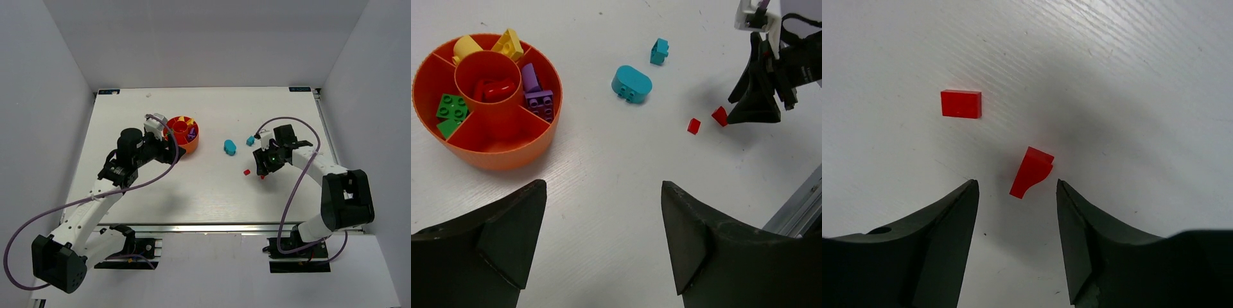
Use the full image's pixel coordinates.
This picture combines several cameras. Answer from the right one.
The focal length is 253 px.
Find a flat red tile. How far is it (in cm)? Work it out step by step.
Location: (961, 104)
Edges: (941, 104), (981, 104)
Span in the image = 981 - 941 = 40 px
Physical span ≈ 2.5 cm
Depth = focal length · physical span / span in the image = 253 · 2.5 / 40 = 15.8 cm
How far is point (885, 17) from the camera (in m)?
0.153
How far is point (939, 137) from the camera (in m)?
0.180
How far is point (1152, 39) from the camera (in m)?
0.137
